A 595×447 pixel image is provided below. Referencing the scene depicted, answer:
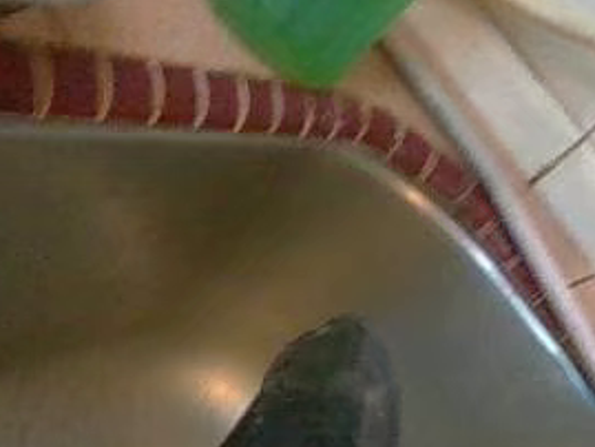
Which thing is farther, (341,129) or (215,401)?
(215,401)

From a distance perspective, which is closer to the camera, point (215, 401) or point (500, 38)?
point (215, 401)

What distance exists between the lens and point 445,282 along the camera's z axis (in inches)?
14.12

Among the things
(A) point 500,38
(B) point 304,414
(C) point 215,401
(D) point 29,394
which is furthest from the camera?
(A) point 500,38

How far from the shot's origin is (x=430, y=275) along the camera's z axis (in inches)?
14.16

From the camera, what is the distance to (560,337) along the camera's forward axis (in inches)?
13.61

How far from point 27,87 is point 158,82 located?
0.05 metres

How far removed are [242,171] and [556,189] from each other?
0.19 m

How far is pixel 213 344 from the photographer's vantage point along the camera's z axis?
0.38 meters

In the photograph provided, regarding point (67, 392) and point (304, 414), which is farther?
point (67, 392)

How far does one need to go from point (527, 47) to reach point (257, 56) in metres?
0.18

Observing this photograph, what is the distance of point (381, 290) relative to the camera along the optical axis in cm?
36.5

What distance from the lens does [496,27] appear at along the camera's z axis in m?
0.44

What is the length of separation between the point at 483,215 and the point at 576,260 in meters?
0.07

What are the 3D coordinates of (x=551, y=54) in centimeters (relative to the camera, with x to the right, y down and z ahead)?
(12.3, -8.2, 42.5)

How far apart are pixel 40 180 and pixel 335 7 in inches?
4.37

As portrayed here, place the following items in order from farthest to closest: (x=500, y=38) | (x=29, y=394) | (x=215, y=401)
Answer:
(x=500, y=38), (x=215, y=401), (x=29, y=394)

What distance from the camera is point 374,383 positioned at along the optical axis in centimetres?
7.9

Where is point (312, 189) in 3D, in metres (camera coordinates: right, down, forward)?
(0.007, -0.012, 0.338)

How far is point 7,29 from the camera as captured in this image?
0.704 feet

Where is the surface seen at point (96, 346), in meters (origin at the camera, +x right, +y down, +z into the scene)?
(-0.073, 0.046, 0.340)

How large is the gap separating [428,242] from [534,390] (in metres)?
0.07

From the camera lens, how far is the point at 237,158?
297 millimetres
